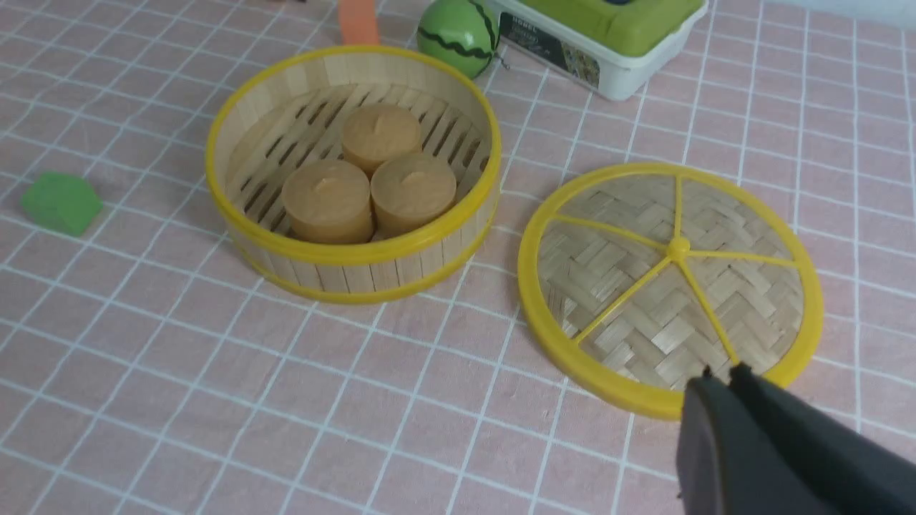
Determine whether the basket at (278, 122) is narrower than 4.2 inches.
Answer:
no
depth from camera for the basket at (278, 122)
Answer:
554 millimeters.
